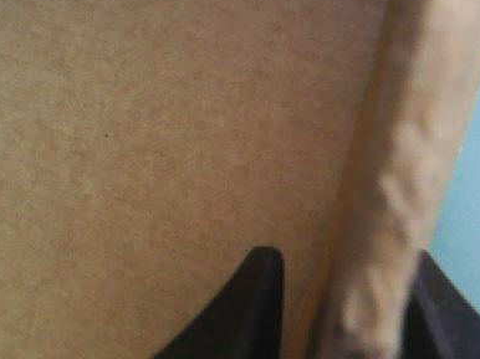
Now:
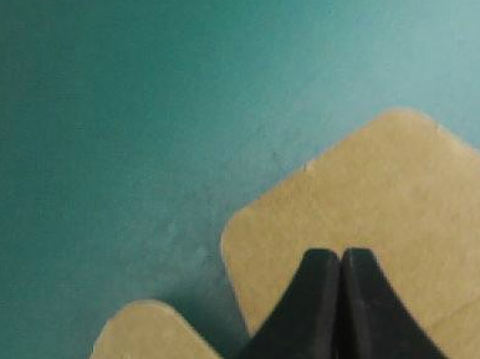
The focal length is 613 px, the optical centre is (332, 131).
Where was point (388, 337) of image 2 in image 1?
on the gripper
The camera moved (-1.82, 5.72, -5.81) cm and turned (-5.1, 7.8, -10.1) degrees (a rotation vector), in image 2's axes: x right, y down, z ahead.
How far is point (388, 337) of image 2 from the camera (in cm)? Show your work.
Match in image 1: it moves with the camera, so can't triangulate
Estimated depth ≈ 8.6 cm
